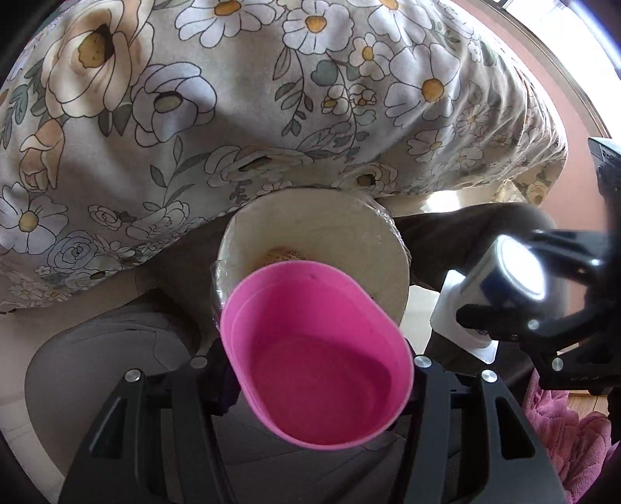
Of the point at [173, 114] and the point at [345, 216], the lower depth value goes to the point at [173, 114].
Of the pink plastic cup at pixel [322, 372] and the point at [429, 182], the lower depth value goes to the pink plastic cup at pixel [322, 372].
Of the point at [341, 95] and the point at [445, 138], the lower depth value goes to the point at [341, 95].
